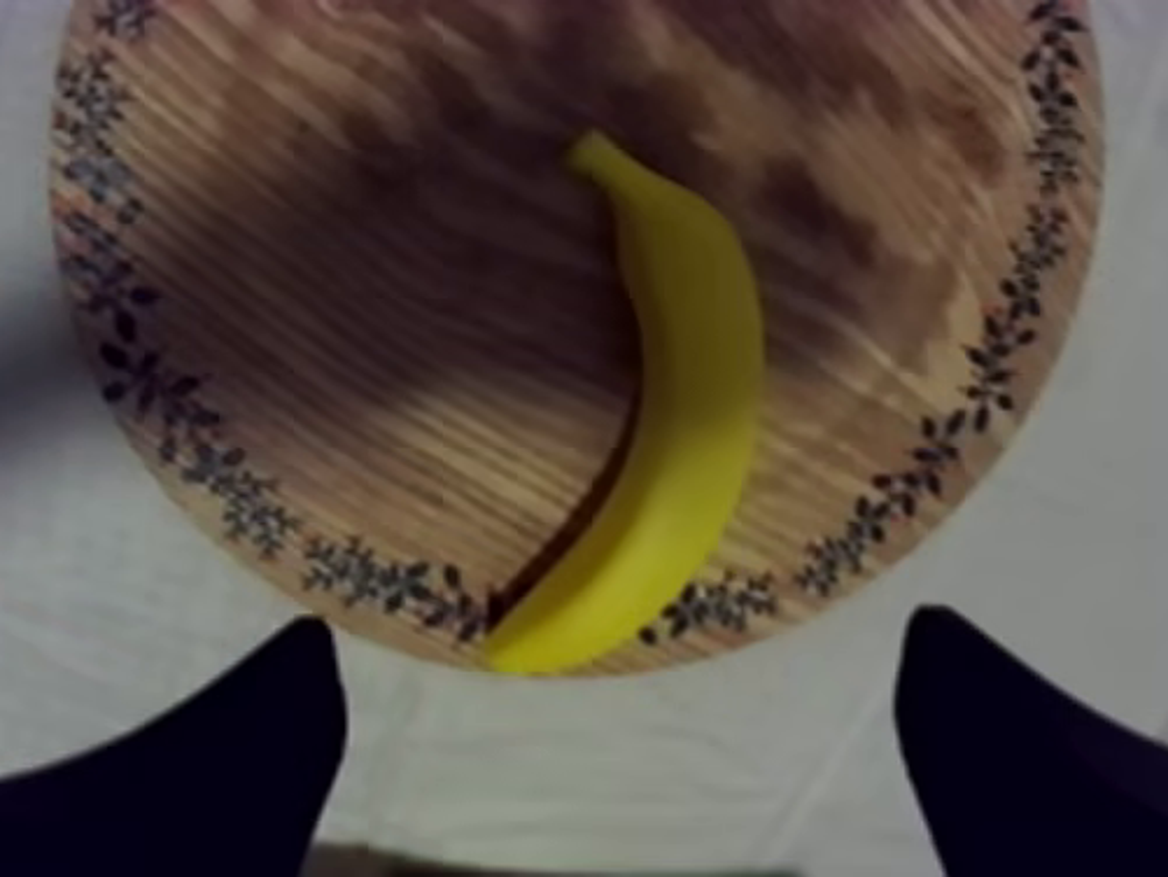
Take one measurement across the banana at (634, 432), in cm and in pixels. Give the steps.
True span ≈ 12.9 cm
Edges: (589, 663), (683, 190)
Span in pixels = sqrt((683 - 589)^2 + (663 - 190)^2) = 482 px
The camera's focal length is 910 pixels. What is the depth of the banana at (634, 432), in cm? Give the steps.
Depth = focal length * true span / span in pixels = 910 * 12.9 / 482 = 24.4 cm
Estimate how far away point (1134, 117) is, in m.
0.26
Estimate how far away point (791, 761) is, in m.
0.33
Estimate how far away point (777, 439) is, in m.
0.27
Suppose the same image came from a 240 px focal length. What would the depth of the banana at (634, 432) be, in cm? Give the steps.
Depth = focal length * true span / span in pixels = 240 * 12.9 / 482 = 6.4 cm
